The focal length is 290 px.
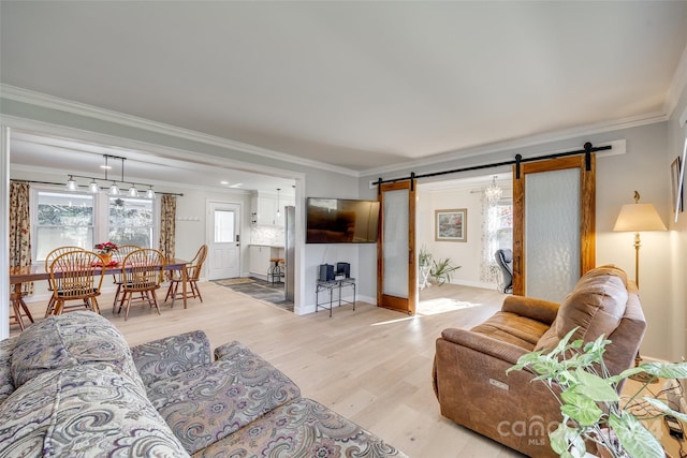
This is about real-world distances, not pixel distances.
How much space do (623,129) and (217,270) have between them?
7.76m

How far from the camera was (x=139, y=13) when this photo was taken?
1.48m

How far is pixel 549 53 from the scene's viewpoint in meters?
1.78

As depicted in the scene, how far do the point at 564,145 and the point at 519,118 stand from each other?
0.82 metres

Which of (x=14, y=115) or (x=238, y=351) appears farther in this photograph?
(x=14, y=115)

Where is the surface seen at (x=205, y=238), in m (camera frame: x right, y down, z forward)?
(-3.46, 0.24, 7.19)

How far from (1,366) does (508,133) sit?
4.03m

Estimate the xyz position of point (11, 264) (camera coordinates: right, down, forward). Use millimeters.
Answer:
(-5599, 597, 4824)

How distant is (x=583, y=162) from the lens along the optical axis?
299 centimetres

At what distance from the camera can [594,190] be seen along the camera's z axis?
9.58ft

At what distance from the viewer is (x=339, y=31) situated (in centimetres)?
161

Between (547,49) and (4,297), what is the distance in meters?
4.36

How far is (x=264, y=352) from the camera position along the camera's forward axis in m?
3.03

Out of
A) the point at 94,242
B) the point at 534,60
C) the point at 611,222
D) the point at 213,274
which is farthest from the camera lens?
the point at 213,274

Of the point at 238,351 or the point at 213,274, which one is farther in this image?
the point at 213,274

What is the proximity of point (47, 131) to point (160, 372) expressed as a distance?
2.40 meters

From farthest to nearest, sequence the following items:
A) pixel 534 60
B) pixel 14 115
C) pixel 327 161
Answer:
pixel 327 161 → pixel 14 115 → pixel 534 60

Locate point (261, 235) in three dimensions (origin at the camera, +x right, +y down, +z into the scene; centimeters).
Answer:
(-229, 18, 797)

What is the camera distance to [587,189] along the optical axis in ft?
9.64

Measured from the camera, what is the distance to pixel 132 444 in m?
0.52

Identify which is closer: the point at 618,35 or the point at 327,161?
the point at 618,35

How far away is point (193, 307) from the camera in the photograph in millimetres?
4777

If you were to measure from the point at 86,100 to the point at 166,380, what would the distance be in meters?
2.49
